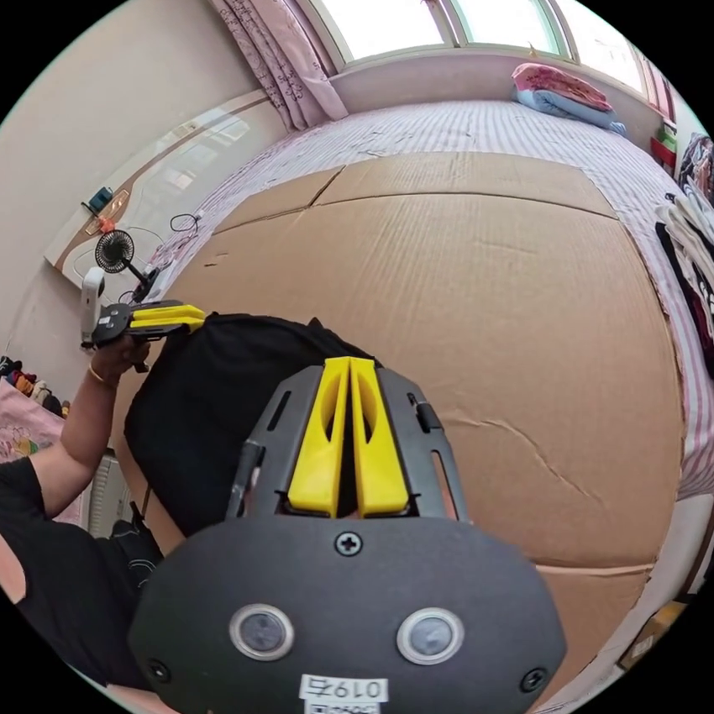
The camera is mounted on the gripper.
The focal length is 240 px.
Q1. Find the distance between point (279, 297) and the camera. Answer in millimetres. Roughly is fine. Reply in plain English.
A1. The distance between the lens and point (279, 297) is 499 millimeters.

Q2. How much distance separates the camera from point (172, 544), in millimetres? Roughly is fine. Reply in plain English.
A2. Point (172, 544) is at a depth of 301 millimeters.

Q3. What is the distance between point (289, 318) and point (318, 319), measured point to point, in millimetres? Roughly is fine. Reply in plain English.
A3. The Euclidean distance from point (289, 318) to point (318, 319) measures 91 millimeters.

